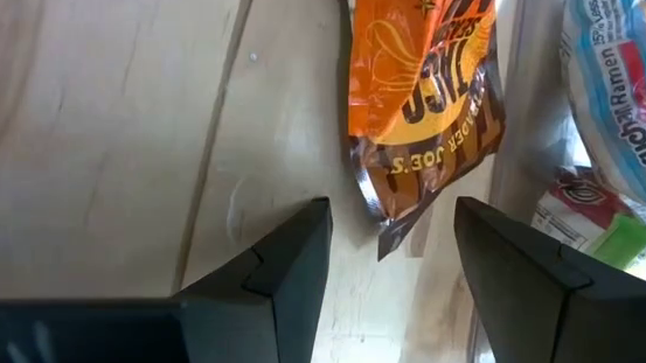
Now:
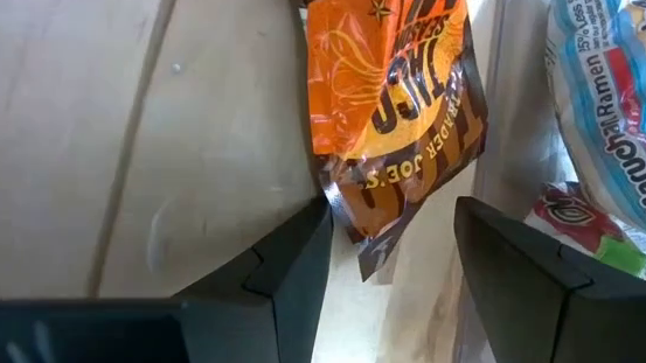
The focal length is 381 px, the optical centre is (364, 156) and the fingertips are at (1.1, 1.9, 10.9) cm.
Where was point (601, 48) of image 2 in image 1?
[614, 41]
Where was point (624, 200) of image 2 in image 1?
[635, 181]
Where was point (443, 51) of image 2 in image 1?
[470, 53]
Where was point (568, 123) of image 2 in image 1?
[583, 111]
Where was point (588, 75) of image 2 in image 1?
[602, 66]
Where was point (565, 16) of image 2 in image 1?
[581, 11]
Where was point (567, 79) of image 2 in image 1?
[582, 70]
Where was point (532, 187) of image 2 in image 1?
[547, 170]
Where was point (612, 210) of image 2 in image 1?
[624, 190]
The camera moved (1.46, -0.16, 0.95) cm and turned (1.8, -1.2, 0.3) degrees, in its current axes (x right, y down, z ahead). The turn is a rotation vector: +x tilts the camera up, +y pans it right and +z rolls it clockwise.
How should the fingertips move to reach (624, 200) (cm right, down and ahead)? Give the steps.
In image 1: (635, 181)
Lens distortion: small
Without the rotation = (635, 181) rotated by (-1.8, 1.2, -0.3) degrees = (648, 192)
Disparity in x = 648 - 624 = 24 px
Pixels from centre = 648 - 364 = 284 px
Depth = (focal length × move right - pixels from centre × move ahead) / disparity = (381 × 1.46 - 284 × 0.95) / 24 = (556.26 - 269.8) / 24 = 286.46 / 24 = 11.9 cm
Right of the camera = (x - centre x) × depth / focal length = (624 - 364) × 11.9 / 381 = 8.1 cm
Down from the camera = (y - centre y) × depth / focal length = (200 - 156) × 11.9 / 381 = 1.4 cm
Offset = (right, down, depth) - fingertips = (8.1, 1.4, 11.9) - (1.1, 1.9, 10.9) = (7.0, -0.5, 1.0) cm
Would the fingertips close on that exact spot? no
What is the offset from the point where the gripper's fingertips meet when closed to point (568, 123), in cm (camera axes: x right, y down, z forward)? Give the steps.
In image 1: (583, 111)
Lens distortion: small
Without the rotation = (583, 111) rotated by (-1.8, 1.2, -0.3) degrees = (593, 121)
Disparity in x = 593 - 568 = 25 px
Pixels from centre = 593 - 364 = 229 px
Depth = (focal length × move right - pixels from centre × move ahead) / disparity = (381 × 1.46 - 229 × 0.95) / 25 = (556.26 - 217.55) / 25 = 338.71 / 25 = 13.5 cm
Right of the camera = (x - centre x) × depth / focal length = (568 - 364) × 13.5 / 381 = 7.2 cm
Down from the camera = (y - centre y) × depth / focal length = (123 - 156) × 13.5 / 381 = -1.2 cm
Offset = (right, down, depth) - fingertips = (7.2, -1.2, 13.5) - (1.1, 1.9, 10.9) = (6.1, -3.1, 2.6) cm
Would the fingertips close on that exact spot? no
